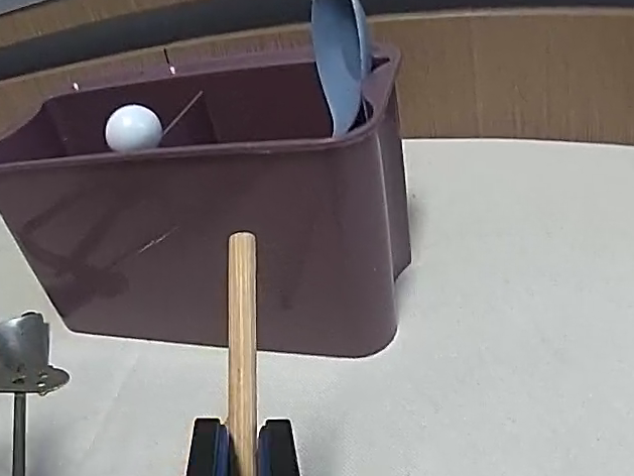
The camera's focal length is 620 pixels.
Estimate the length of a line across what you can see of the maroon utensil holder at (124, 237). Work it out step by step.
Real size ≈ 13.0 cm
Edge pixels: (185, 67), (199, 343)
Size in pixels = √((199 − 185)² + (343 − 67)²) = 276 px
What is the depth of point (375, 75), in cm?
22.9
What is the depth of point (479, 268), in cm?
28.4
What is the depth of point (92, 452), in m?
0.25
